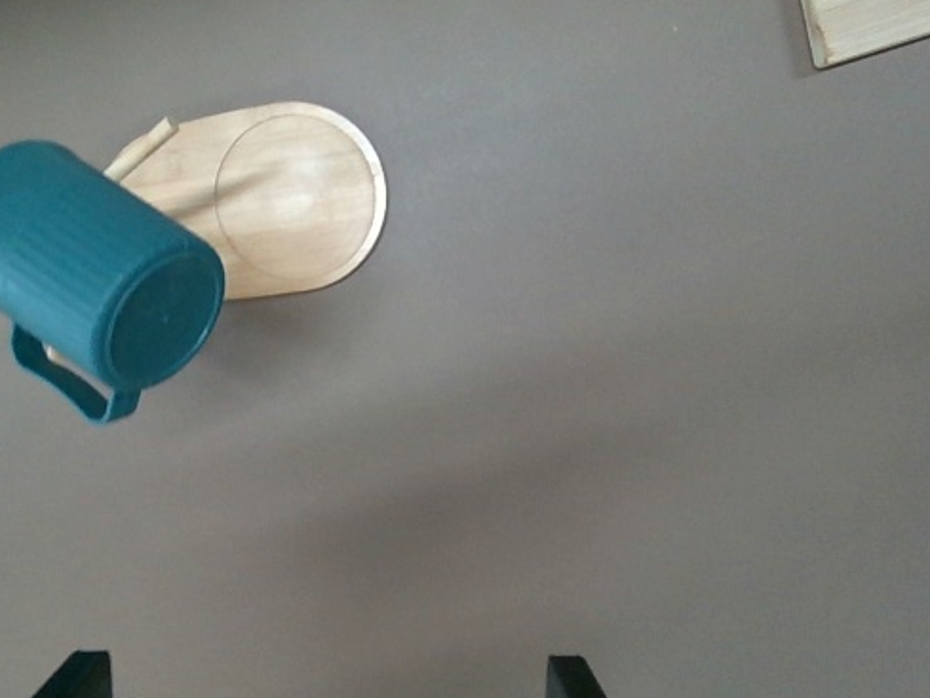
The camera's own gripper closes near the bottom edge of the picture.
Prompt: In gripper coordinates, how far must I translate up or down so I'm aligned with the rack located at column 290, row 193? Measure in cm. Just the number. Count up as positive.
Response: 17.4

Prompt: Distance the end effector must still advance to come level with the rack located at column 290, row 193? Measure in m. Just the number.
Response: 0.393

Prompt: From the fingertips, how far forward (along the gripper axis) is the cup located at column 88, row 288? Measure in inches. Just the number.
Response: 5.3

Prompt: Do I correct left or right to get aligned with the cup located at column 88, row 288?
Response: left

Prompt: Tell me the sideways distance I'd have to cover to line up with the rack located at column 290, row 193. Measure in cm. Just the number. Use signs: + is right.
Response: -5.6

